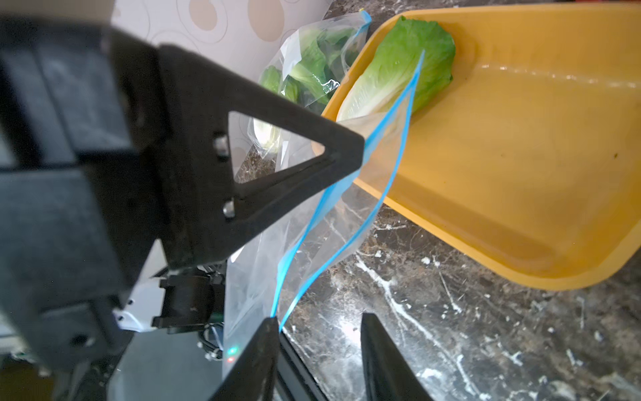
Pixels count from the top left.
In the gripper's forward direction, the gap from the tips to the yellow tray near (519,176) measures 7.1 inches.
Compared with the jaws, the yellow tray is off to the right.
